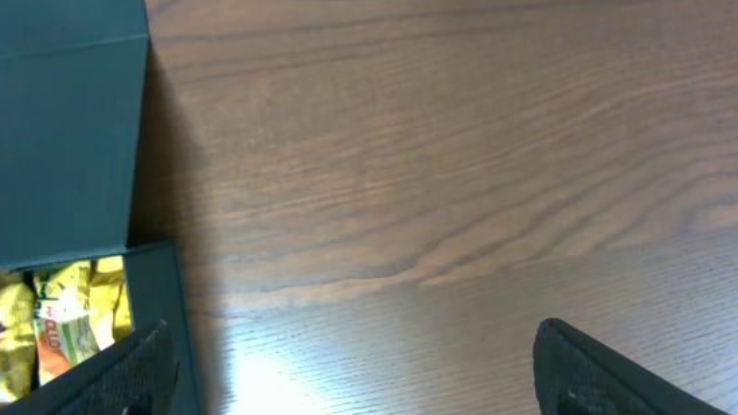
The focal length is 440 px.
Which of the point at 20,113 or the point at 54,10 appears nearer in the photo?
the point at 20,113

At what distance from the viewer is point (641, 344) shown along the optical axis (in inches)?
14.39

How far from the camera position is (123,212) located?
0.271 meters

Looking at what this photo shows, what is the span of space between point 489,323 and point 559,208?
108 mm

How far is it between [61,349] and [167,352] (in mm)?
284

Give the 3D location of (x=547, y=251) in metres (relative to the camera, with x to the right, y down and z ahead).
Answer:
(0.143, 0.035, 0.359)

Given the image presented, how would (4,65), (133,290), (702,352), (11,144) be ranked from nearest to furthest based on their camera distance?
(133,290)
(11,144)
(4,65)
(702,352)

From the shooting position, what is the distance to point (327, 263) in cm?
35.1

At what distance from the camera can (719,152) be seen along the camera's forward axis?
36.4cm

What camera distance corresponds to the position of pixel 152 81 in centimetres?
33.9

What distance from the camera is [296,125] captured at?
34.6 centimetres

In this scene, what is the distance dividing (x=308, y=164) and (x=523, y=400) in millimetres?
258

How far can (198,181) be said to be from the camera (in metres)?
0.343

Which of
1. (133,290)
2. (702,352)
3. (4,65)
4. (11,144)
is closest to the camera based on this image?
(133,290)

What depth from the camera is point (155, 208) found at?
0.342 metres

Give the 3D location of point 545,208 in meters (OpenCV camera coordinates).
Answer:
(0.141, 0.001, 0.358)

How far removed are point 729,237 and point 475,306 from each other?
215mm

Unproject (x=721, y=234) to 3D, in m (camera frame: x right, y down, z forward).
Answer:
(0.285, 0.022, 0.366)

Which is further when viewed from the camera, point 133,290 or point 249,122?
point 249,122

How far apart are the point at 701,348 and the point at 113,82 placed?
510 millimetres

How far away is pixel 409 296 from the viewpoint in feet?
1.164

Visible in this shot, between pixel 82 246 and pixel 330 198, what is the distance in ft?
0.569
